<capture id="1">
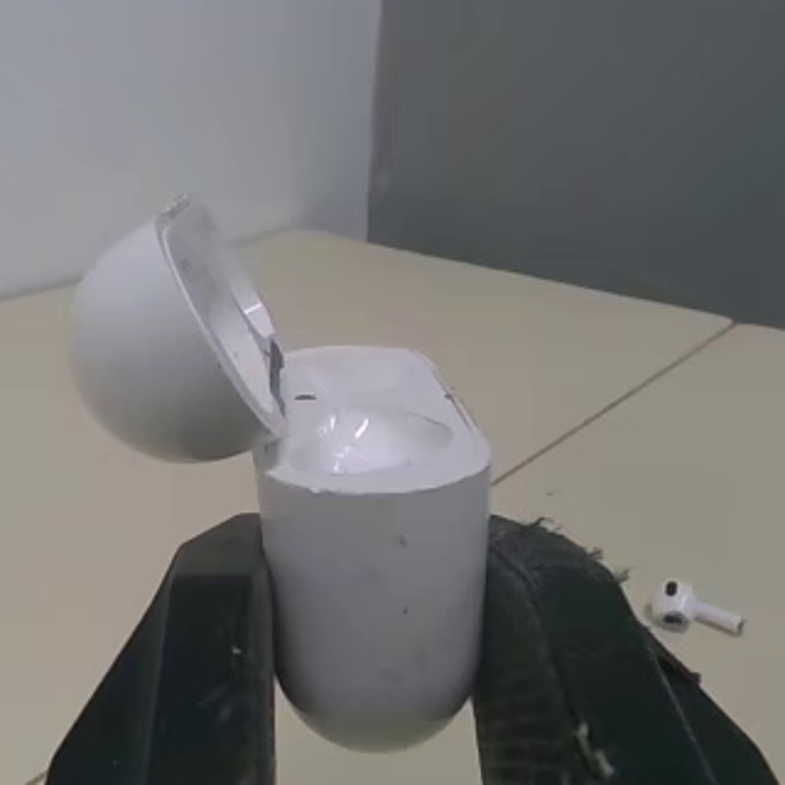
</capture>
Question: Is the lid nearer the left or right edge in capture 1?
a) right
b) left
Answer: b) left

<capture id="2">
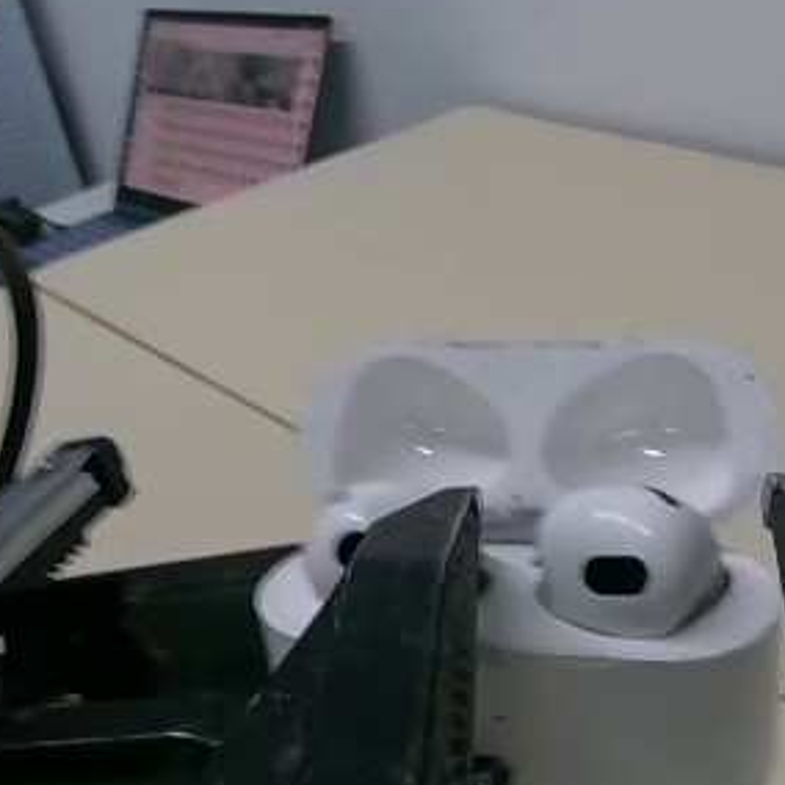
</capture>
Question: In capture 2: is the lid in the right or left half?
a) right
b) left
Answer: a) right

